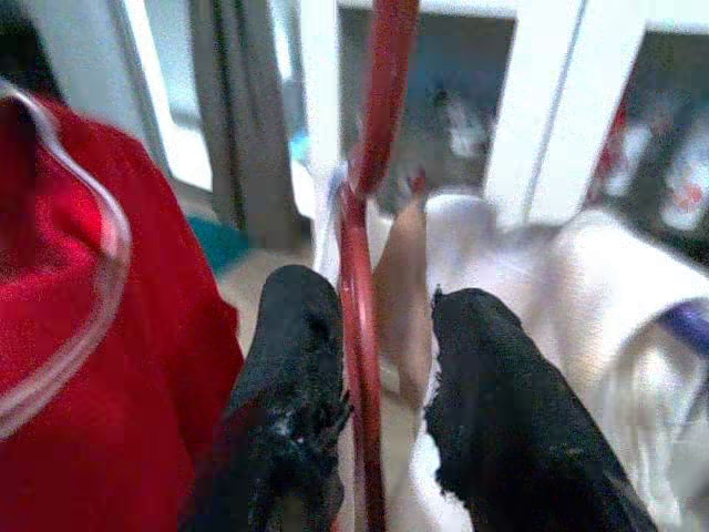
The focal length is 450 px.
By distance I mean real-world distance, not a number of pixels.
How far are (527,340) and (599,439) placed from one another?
0.068ft

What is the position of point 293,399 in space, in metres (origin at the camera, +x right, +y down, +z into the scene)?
(-0.010, 0.022, 0.070)

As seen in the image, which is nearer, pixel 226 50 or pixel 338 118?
pixel 338 118

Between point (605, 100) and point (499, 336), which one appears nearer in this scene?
point (499, 336)

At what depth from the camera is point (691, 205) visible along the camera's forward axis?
21.20 inches

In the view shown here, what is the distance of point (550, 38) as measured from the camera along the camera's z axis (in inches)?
17.98

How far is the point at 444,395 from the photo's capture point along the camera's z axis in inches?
3.26

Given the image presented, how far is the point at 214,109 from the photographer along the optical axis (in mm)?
1071

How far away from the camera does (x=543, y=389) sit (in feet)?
0.213

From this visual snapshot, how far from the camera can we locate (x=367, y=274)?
88 mm

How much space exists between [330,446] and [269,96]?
3.743 ft

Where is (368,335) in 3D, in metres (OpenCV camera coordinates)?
(0.002, 0.013, 0.080)

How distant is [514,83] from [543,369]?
19.69 inches

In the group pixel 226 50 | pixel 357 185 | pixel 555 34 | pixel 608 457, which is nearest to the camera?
pixel 608 457

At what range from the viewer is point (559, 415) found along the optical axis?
0.201 feet

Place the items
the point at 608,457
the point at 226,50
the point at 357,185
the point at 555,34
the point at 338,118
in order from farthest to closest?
the point at 226,50
the point at 338,118
the point at 555,34
the point at 357,185
the point at 608,457

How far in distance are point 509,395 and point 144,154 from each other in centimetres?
26.5

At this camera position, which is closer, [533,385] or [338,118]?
[533,385]

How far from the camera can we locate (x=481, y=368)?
2.92 inches

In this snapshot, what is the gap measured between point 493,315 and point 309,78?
0.609m

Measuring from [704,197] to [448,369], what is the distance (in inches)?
23.70

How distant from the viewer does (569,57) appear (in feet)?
1.495

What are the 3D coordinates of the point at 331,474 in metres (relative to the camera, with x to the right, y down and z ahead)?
(-0.004, 0.032, 0.067)
